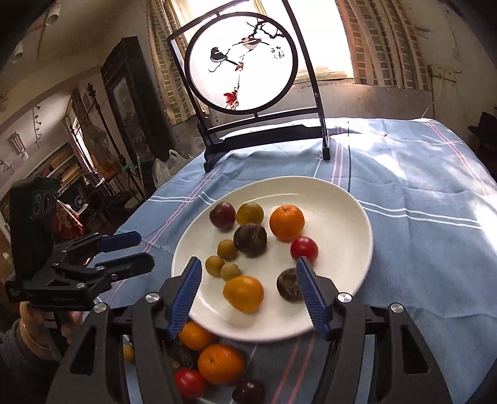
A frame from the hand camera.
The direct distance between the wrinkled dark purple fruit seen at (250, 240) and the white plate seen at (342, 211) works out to 12.7 cm.
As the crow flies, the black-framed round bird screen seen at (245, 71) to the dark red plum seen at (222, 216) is 38.0 cm.
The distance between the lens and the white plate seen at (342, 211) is 23.3 cm.
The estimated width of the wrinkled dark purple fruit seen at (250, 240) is 4.5 cm.
